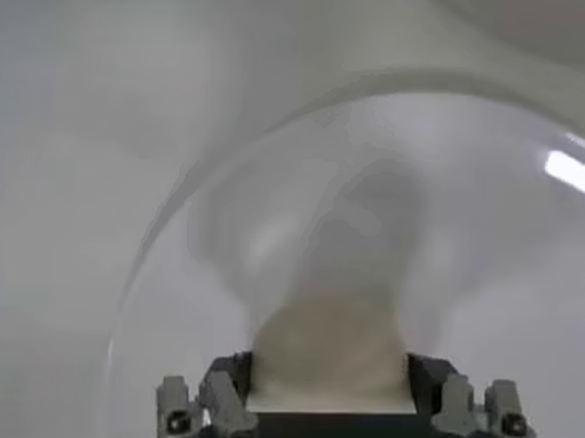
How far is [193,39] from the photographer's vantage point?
11.27 inches

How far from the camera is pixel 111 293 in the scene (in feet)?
0.873

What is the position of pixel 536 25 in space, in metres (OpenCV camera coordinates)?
(0.137, -0.108, 0.288)

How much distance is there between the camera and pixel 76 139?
27.8 cm

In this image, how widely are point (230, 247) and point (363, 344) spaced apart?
0.272 ft

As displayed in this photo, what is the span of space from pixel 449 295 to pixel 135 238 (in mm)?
167

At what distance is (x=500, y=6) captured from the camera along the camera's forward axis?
0.949 feet

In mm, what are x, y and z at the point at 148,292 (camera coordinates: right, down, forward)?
(-70, 36, 249)

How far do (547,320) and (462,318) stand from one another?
0.045 m

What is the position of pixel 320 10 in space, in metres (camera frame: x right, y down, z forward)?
(0.016, -0.115, 0.289)

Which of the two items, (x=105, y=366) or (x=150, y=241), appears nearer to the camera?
(x=105, y=366)

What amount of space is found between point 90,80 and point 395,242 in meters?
0.185

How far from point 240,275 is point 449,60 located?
16.4cm

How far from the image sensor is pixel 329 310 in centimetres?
25.9

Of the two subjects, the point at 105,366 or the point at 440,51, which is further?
the point at 440,51

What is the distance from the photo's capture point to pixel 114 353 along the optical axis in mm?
246

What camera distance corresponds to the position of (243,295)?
0.849 ft

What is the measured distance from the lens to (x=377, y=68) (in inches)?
11.21

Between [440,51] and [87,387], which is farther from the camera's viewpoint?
[440,51]

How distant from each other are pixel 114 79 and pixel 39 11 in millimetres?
57

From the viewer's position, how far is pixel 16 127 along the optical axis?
27.8 centimetres
